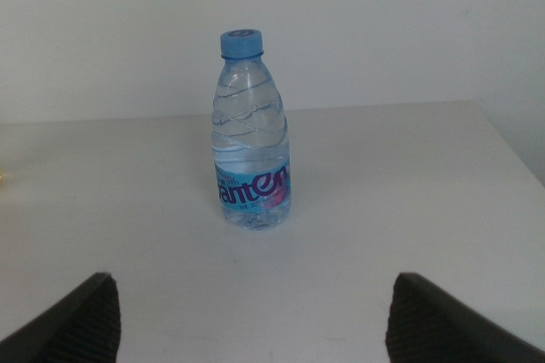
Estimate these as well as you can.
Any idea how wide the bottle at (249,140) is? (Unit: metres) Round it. about 0.06 m
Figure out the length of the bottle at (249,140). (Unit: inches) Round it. about 7 in
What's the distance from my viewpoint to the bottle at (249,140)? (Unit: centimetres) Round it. about 36 cm
